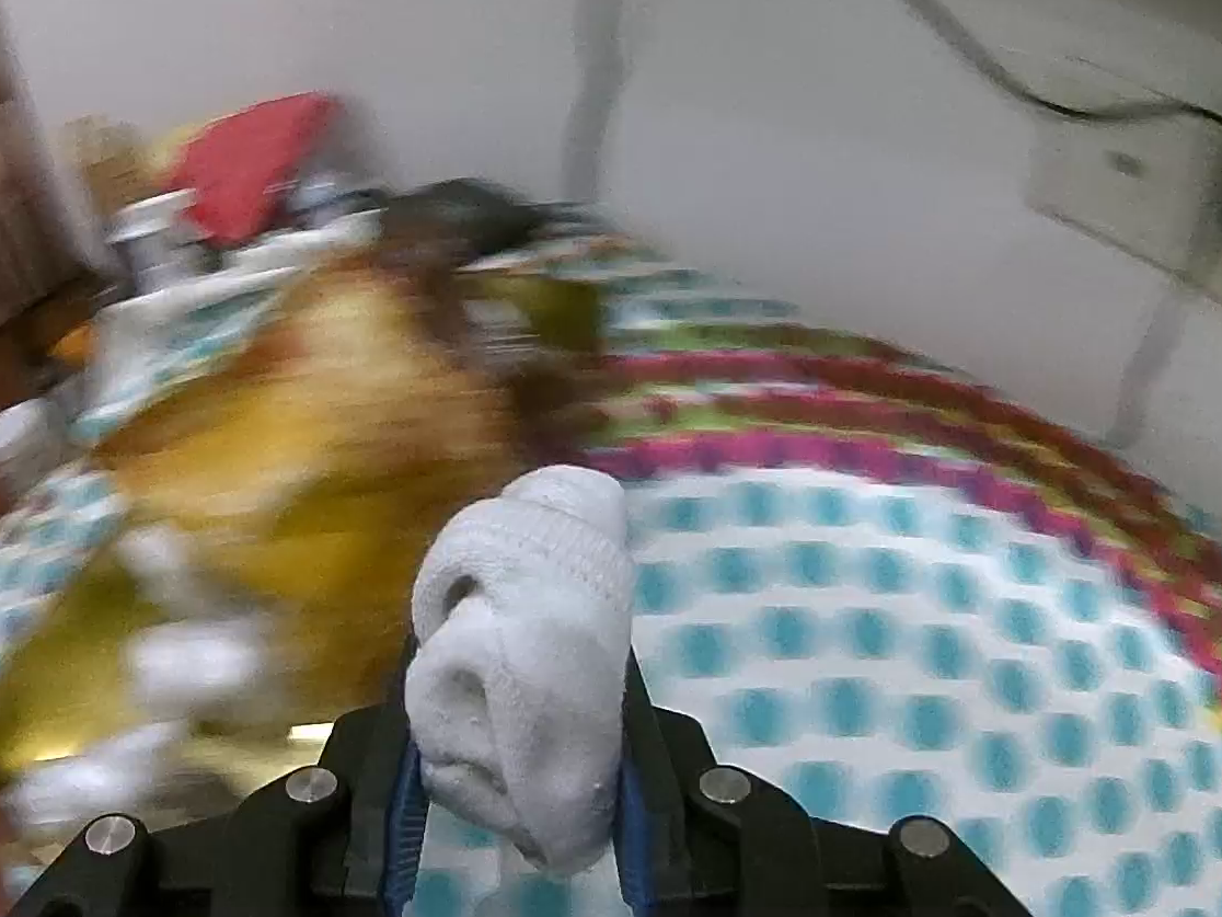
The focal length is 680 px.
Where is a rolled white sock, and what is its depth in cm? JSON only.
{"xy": [520, 684], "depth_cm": 8.6}
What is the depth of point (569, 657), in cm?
8.9
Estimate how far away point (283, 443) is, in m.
0.193
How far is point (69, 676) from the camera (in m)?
0.233
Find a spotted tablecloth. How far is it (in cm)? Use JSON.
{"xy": [905, 674], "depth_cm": 22.1}
